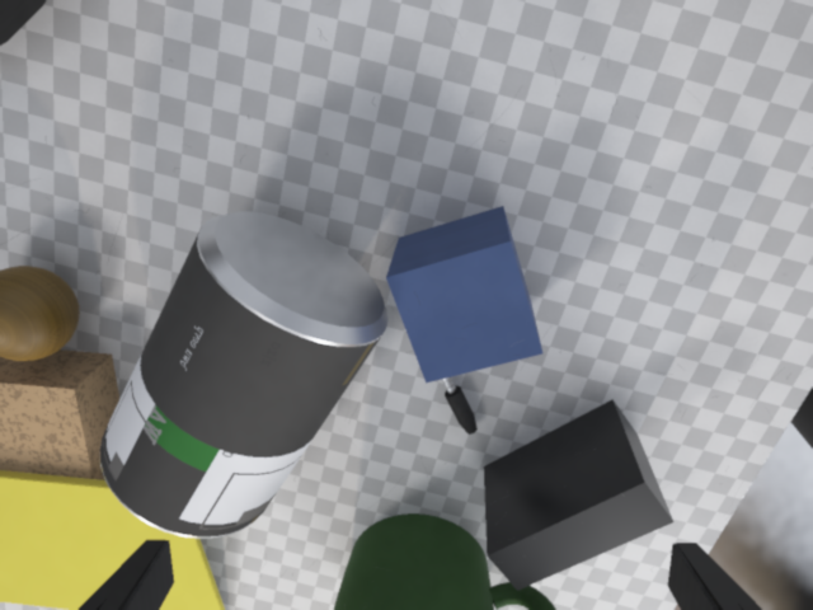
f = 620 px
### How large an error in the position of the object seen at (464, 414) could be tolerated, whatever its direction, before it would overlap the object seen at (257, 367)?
About 38 mm.

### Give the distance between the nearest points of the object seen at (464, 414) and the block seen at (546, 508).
About 22 mm.

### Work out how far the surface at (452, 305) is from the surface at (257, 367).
About 69 mm.

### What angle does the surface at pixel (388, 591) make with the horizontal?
About 88°.

